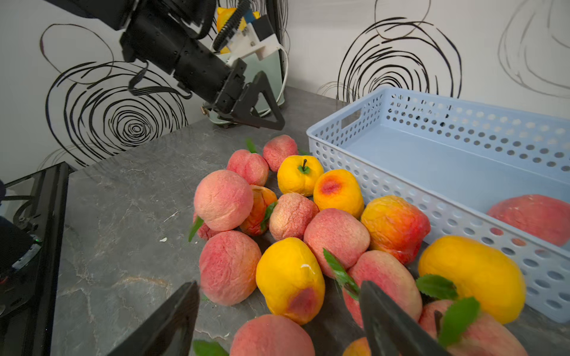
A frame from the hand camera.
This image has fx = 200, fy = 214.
Operator: If the picture were rotated 90 degrees to the left, would the leaf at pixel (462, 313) sit above or below the pink peach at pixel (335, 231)?
Robot: above
Operator: If the pink peach tows the leaf behind it, which way is the pair heading in the image, left or right?
Robot: left
Operator: If a depth cutoff kept only the closer of the leaf and the pink peach, would the leaf be cut out?
Robot: no
Operator: If the pink peach and the leaf were towed in a line straight toward the camera, would the pink peach be in front?
Robot: no
Operator: Would the blue basket at pixel (416, 144) be left of centre in a horizontally flipped copy of this image?
Robot: yes
